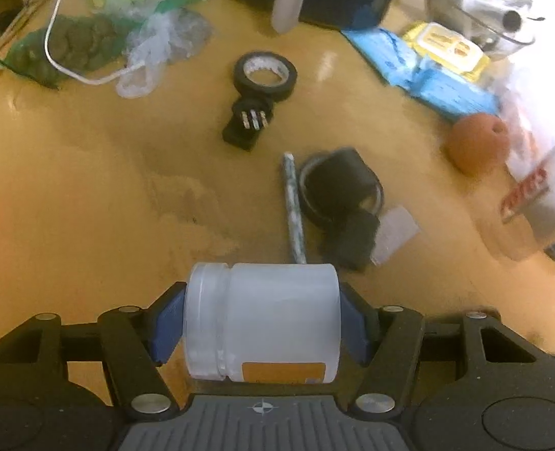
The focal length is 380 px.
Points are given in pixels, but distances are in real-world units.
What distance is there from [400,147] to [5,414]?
432 millimetres

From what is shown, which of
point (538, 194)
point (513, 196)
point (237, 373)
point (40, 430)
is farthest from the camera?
point (513, 196)

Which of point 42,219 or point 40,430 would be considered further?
point 42,219

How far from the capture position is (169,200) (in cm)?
33.6

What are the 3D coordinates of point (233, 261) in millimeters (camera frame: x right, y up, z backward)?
(-38, -31, -323)

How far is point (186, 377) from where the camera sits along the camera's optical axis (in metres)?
0.266

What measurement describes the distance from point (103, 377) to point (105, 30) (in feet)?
1.233

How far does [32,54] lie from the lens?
34.0 centimetres

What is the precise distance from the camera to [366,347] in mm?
99

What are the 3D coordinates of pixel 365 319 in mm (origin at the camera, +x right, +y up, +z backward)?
(25, -27, -104)

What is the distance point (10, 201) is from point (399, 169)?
16.10 inches

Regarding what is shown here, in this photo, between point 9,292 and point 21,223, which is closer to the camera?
point 9,292

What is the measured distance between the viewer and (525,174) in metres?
0.412

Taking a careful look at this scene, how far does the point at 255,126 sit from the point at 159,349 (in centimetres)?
27.7

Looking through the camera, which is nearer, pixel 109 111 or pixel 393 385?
pixel 393 385

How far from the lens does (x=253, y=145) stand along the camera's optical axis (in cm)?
37.8

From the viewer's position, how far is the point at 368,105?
0.436 m

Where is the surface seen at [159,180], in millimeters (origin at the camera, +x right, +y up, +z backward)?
(-111, 42, -343)

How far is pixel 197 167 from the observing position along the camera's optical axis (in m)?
0.356

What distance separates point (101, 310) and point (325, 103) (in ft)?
1.065

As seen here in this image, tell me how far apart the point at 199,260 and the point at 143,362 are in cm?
24.6

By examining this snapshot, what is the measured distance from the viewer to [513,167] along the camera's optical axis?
0.429m

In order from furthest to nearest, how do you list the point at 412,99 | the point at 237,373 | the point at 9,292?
1. the point at 412,99
2. the point at 9,292
3. the point at 237,373
